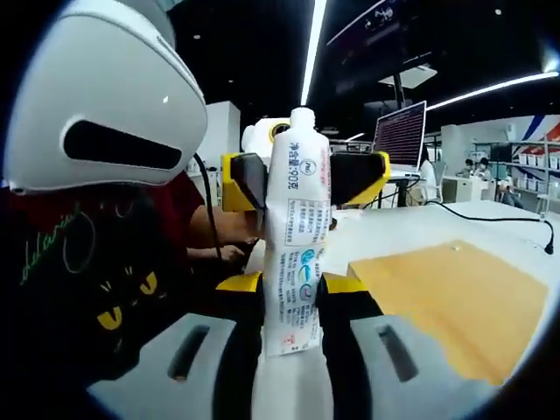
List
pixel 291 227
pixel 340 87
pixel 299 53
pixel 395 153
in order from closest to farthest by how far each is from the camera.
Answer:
pixel 291 227
pixel 395 153
pixel 340 87
pixel 299 53

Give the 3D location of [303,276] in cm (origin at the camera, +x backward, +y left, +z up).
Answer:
(-9.3, -0.9, -4.3)

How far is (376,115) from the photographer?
6.072 ft

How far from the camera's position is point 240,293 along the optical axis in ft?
0.26

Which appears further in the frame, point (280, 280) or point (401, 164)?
point (401, 164)

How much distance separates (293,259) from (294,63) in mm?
3670

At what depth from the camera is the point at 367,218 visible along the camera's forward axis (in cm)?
46.2

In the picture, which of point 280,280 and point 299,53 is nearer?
point 280,280

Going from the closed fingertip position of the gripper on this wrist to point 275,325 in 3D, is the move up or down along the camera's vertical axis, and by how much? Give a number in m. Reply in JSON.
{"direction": "down", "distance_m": 0.021}

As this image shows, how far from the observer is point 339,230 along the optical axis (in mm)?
379

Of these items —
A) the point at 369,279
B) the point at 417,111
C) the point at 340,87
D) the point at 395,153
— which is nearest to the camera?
the point at 369,279

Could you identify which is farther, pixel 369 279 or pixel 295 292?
pixel 369 279

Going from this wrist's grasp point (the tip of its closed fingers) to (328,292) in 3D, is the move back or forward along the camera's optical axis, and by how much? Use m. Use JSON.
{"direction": "back", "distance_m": 0.043}

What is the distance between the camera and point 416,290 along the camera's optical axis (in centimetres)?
12.7

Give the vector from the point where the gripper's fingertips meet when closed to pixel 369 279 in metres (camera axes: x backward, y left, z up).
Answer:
(-0.031, -0.071, -0.028)

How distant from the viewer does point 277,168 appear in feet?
0.31

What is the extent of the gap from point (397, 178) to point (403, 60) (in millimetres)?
438

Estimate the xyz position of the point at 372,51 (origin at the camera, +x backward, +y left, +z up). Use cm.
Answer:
(-52.6, -35.2, 60.2)

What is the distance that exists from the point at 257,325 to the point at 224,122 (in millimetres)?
4311

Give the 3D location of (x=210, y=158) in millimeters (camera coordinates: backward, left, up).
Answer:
(-3878, 1735, 852)

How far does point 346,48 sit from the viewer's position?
647 millimetres

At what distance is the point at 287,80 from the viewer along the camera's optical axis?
341.4cm

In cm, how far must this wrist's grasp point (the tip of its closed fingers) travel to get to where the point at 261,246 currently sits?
19.5

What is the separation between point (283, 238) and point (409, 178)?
21.45 inches

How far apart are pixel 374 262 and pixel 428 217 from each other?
38.9cm

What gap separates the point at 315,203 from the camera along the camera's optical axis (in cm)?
9.1
